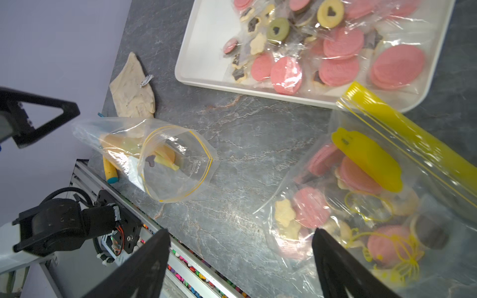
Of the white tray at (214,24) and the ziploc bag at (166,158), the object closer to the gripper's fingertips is the ziploc bag.
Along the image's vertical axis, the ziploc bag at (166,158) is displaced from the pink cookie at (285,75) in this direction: down.
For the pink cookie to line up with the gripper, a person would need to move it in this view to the left.
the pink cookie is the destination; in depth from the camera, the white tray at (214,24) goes closer
